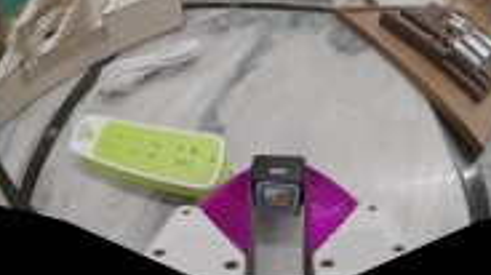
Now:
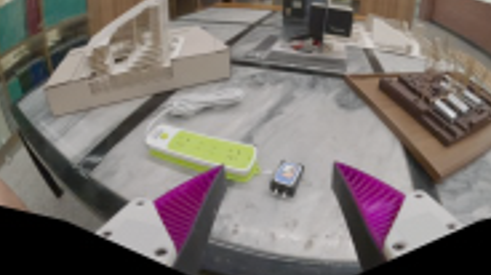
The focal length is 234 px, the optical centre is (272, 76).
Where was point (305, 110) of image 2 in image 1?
[291, 60]
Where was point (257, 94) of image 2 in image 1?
[221, 43]
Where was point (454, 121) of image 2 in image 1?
[479, 70]
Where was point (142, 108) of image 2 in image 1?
[76, 90]
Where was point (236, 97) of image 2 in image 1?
[189, 51]
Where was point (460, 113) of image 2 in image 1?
[482, 59]
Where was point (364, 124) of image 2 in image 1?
[374, 74]
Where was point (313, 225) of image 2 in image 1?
hidden
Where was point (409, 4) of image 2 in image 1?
out of view
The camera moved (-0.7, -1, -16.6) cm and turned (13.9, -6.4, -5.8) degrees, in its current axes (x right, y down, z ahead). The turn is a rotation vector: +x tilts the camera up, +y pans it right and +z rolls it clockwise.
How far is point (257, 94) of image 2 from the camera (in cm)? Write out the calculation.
Match in image 1: (221, 43)
Lens distortion: small
With the camera's turn undone = (221, 43) rotated by (-13.9, 6.4, 5.8) degrees = (249, 97)
Parallax in x = 249 - 257 = -8 px, too small to triangulate
Estimated depth ≈ 58.6 cm
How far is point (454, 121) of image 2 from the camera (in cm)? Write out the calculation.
Match in image 1: (479, 70)
Lens distortion: too large to triangulate
Estimated depth ≈ 42.2 cm
